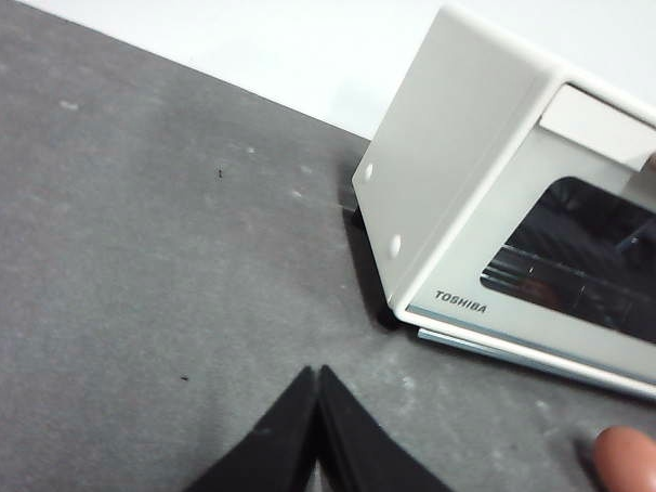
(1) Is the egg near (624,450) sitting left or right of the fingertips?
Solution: Right.
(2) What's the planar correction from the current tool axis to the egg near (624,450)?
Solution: Right by 7.9 inches and down by 6.3 inches.
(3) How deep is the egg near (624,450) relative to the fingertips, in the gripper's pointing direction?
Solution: 6.1 inches.
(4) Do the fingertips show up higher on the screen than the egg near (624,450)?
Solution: Yes.
